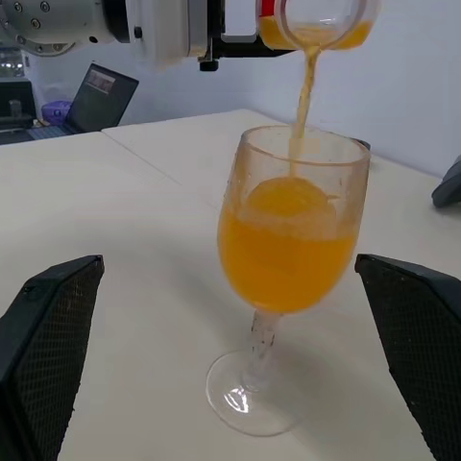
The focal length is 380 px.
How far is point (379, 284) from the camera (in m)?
0.093
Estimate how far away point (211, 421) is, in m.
0.242
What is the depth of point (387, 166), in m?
0.658
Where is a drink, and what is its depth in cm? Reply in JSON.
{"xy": [285, 249], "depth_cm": 16.5}
